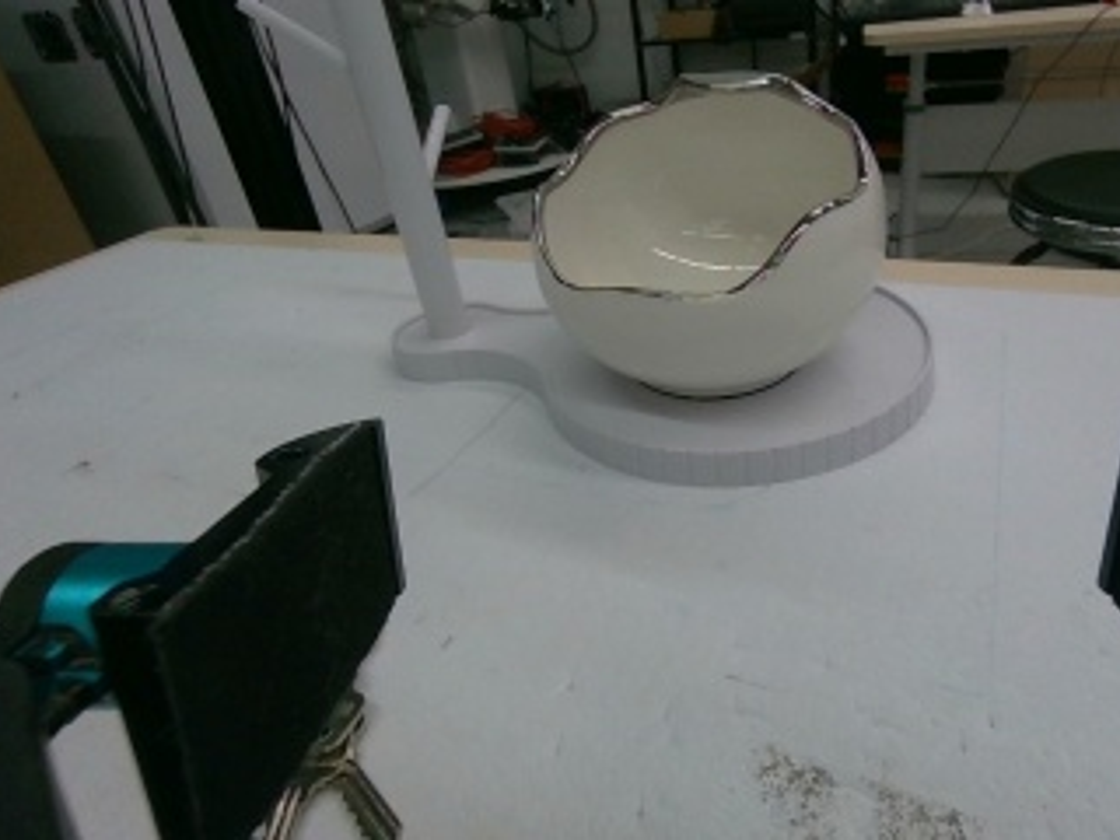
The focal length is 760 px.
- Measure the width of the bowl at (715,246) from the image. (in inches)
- 5.1 in.
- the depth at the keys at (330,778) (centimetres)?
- 18.8 cm.
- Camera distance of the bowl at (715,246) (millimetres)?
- 344 mm.
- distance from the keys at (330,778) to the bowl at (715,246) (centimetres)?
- 25.2 cm.
